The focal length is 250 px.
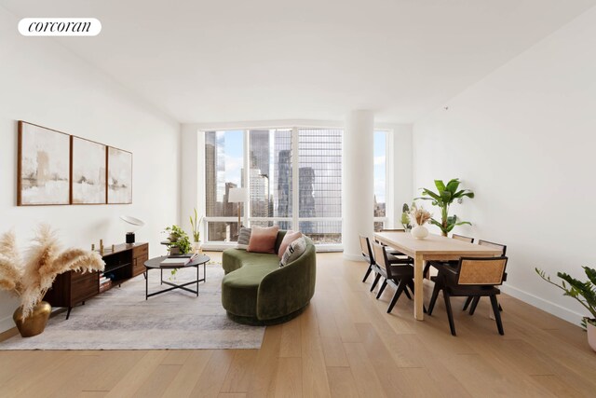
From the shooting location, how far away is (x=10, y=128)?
8.45ft

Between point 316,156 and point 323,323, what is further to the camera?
point 316,156

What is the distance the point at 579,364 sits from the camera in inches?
80.0

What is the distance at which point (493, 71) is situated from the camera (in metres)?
3.77

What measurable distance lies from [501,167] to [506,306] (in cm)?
192

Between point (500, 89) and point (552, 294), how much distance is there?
111 inches

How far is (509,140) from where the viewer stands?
3.53 m

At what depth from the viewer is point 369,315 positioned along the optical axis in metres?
2.90

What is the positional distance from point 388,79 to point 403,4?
5.31ft

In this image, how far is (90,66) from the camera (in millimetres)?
3553

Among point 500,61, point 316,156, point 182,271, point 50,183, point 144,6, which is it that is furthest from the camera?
point 316,156

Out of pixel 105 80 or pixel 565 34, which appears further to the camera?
pixel 105 80

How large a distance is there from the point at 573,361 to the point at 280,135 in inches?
234

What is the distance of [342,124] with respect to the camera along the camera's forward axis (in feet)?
20.3

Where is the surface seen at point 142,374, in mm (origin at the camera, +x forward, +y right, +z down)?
(1926, -1195, 1349)

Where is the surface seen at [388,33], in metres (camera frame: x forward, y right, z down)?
(2.88, 1.05, -1.91)

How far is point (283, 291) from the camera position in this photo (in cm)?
267

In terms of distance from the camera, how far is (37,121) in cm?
283

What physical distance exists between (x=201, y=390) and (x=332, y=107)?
16.4ft

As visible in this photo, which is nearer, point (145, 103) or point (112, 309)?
point (112, 309)

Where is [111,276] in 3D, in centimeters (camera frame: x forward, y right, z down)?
(371, -277, 115)

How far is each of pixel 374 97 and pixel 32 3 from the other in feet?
15.3

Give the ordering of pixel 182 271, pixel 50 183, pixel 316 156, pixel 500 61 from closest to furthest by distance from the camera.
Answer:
pixel 50 183
pixel 500 61
pixel 182 271
pixel 316 156
